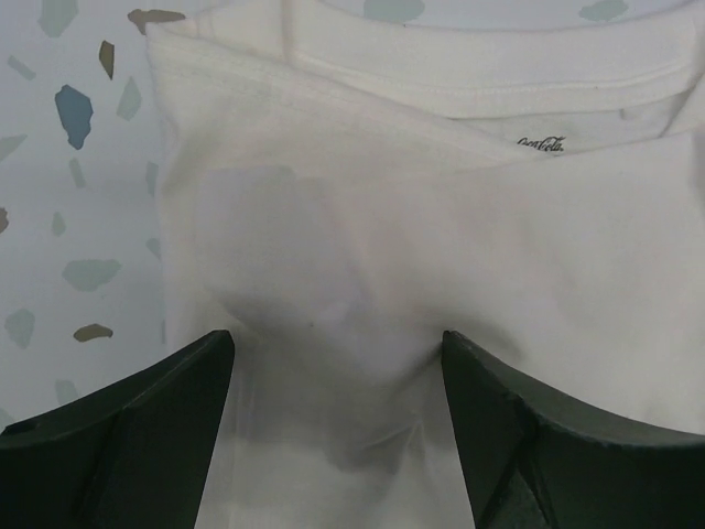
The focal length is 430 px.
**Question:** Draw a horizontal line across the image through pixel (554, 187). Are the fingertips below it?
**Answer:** yes

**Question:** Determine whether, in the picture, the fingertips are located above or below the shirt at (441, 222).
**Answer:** below

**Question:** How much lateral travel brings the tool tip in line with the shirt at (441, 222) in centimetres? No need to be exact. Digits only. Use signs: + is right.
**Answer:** 4

